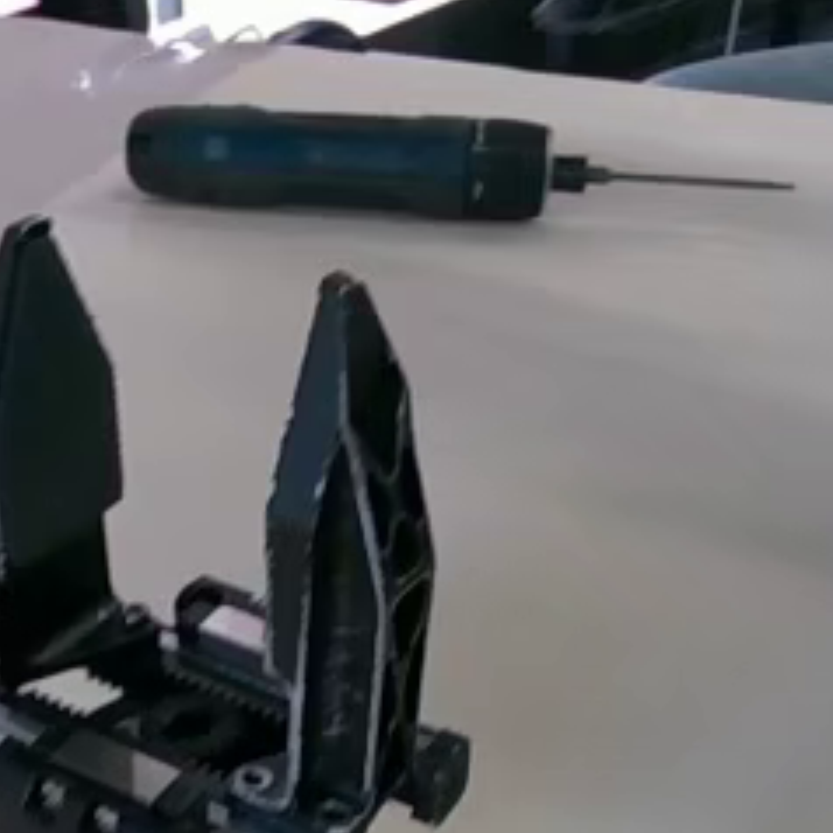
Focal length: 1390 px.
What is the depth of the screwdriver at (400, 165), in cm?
57.0
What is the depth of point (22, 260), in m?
0.187
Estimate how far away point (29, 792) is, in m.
0.203
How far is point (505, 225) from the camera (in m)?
0.532
